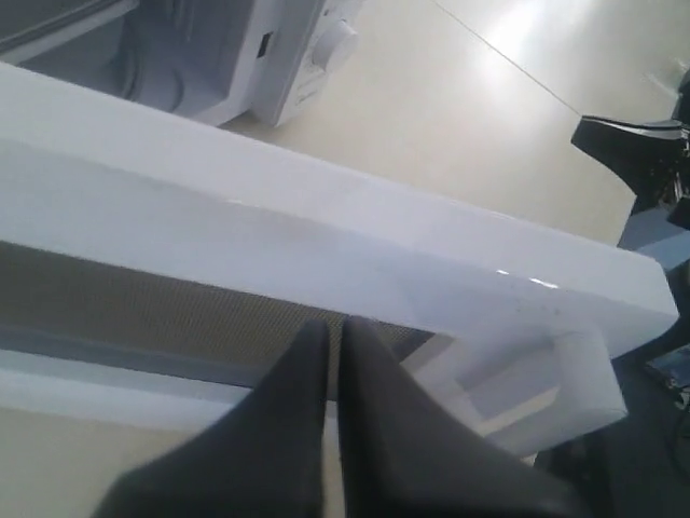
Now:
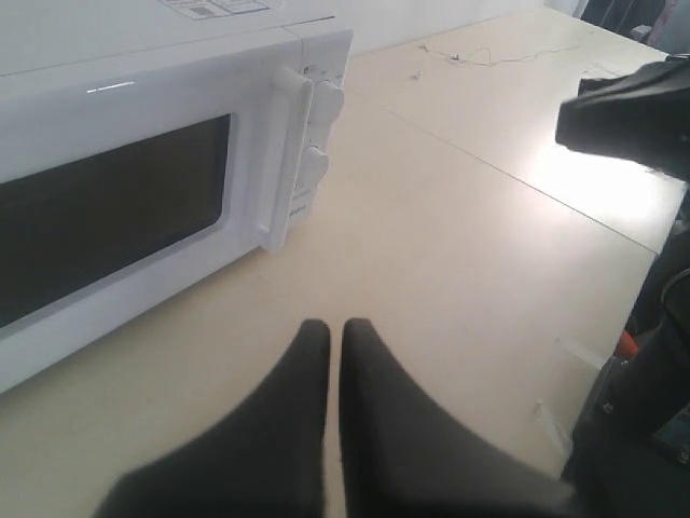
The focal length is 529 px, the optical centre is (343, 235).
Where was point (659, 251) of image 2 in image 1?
hidden
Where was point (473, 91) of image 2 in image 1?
out of view
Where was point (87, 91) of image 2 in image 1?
out of view
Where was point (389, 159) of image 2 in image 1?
[394, 35]
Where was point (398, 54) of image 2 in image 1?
out of view
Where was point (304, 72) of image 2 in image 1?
out of view
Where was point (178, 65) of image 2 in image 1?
out of view
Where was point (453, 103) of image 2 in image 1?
out of view
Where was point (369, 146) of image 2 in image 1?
[371, 15]
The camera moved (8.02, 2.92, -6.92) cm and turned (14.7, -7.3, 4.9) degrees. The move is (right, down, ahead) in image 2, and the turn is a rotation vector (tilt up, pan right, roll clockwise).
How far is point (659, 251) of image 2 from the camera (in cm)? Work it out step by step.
Match in image 1: hidden, so can't triangulate
Depth ≈ 78.9 cm
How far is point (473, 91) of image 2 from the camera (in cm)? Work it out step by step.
Match in image 1: out of view, so can't triangulate
Depth ≈ 112.7 cm
